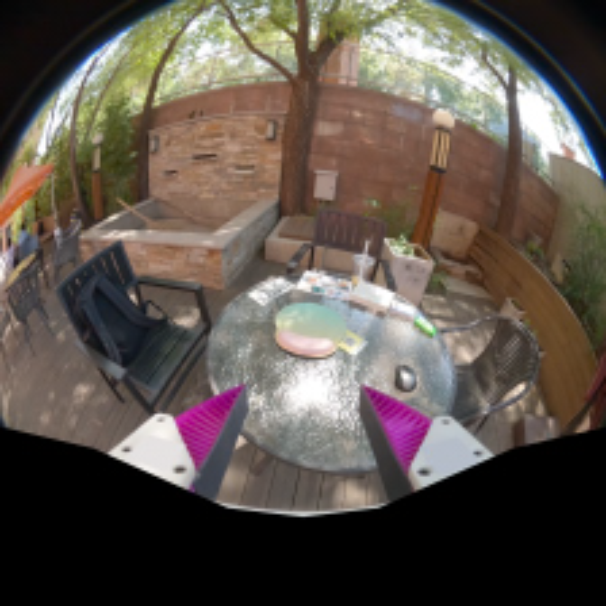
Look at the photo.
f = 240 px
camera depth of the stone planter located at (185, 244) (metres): 1.87
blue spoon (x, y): not in this picture
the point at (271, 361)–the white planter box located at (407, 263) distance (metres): 1.72
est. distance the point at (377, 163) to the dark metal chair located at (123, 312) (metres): 3.58
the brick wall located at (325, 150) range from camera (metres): 2.98
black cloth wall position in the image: not visible
